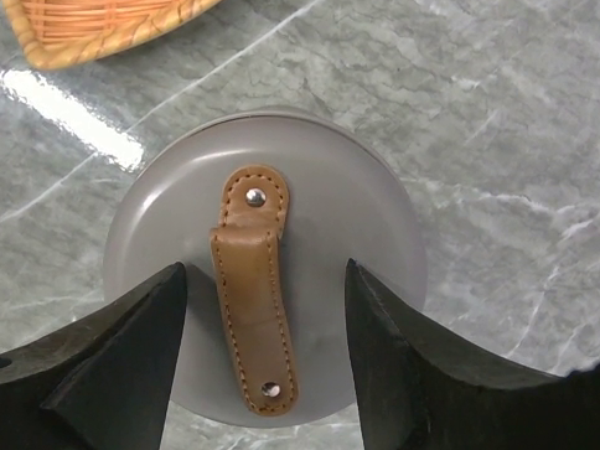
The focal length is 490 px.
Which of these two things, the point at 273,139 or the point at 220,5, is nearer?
the point at 273,139

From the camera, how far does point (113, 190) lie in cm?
31.4

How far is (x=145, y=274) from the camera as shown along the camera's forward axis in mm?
151

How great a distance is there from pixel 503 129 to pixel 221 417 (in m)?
0.245

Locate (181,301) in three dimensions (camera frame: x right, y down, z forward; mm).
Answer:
(-34, 22, 141)

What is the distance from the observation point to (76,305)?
33.5cm

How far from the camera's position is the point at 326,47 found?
0.293 m

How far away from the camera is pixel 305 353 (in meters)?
0.162

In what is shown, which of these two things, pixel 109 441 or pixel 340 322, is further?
pixel 340 322

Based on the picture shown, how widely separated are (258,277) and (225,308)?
15mm

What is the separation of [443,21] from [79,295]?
29.6 cm

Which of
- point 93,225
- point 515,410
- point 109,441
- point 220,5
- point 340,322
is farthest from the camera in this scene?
point 93,225

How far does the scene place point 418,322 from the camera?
0.098 metres

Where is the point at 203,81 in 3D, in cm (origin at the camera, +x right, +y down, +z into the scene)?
(-5.9, -8.9, 29.6)

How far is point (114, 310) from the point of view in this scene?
0.103m

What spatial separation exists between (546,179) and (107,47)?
0.277 m

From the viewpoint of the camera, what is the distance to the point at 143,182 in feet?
0.483

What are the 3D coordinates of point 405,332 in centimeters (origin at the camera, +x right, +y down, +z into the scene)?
(2.0, 2.0, 9.2)

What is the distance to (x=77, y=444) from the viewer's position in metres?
0.072

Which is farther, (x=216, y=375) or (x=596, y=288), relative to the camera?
(x=596, y=288)

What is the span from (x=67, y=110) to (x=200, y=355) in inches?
8.42

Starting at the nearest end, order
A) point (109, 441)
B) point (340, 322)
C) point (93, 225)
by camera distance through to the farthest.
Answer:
point (109, 441)
point (340, 322)
point (93, 225)

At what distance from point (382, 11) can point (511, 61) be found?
8.4cm
